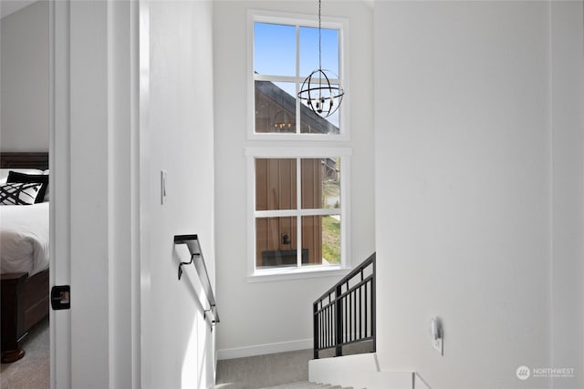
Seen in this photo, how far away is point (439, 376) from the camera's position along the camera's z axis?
4.55ft

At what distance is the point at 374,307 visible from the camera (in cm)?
252

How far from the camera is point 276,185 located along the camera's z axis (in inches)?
176

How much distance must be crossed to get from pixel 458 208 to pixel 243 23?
379 centimetres

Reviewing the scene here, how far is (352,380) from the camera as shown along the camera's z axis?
2.21m

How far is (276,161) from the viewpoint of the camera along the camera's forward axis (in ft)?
14.6

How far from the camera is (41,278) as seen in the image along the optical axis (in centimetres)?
194

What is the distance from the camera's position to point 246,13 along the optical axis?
4180 millimetres

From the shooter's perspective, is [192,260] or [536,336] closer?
[536,336]

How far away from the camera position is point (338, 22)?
4.48m

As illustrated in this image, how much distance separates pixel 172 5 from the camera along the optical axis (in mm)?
1358

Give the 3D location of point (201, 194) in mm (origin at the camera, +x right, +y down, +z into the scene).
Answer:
(-662, 0, 2516)

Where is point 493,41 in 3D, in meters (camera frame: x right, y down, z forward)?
(0.63, -0.48, 1.09)

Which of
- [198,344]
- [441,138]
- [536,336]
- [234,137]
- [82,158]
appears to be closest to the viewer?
[82,158]

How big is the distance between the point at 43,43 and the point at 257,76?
2313 mm

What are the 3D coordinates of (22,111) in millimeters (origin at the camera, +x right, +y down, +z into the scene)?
(-2009, -619, 2570)

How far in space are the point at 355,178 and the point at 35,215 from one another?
3506 mm

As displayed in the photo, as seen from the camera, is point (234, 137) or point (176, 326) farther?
point (234, 137)

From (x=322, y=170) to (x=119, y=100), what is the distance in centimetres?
391

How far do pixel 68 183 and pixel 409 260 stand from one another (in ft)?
4.58

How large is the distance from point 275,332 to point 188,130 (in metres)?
3.32

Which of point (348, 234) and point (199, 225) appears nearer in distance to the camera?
point (199, 225)

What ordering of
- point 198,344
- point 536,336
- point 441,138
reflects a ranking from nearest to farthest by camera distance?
point 536,336 → point 441,138 → point 198,344
